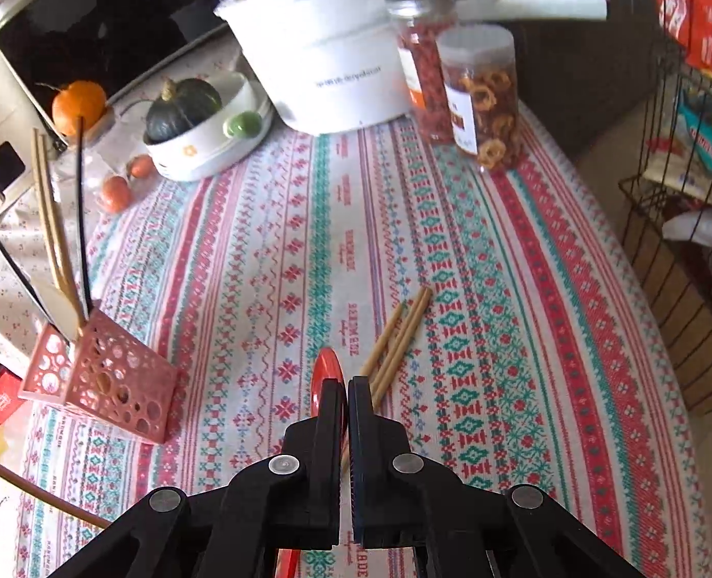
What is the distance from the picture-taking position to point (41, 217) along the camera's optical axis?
0.519ft

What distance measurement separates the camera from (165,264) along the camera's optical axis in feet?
1.193

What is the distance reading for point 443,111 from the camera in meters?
0.307

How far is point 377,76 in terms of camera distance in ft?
1.063

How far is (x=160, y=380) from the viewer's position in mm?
264

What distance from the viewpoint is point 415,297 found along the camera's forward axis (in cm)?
26.4

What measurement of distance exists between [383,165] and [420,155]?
0.037 m

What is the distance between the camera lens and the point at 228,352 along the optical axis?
283 millimetres

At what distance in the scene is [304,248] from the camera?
0.320 metres

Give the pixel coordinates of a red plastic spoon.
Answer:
[325,372]

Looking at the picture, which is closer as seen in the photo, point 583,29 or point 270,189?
point 270,189

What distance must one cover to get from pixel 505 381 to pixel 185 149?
39.1 centimetres

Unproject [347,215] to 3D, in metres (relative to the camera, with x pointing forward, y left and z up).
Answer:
(0.327, 0.007, 0.064)

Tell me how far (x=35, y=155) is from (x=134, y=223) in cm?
31.0

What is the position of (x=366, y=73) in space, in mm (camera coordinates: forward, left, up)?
(319, -11, 205)

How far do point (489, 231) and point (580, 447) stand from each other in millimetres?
169

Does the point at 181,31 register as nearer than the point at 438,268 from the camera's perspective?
No

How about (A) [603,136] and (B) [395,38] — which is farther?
(A) [603,136]
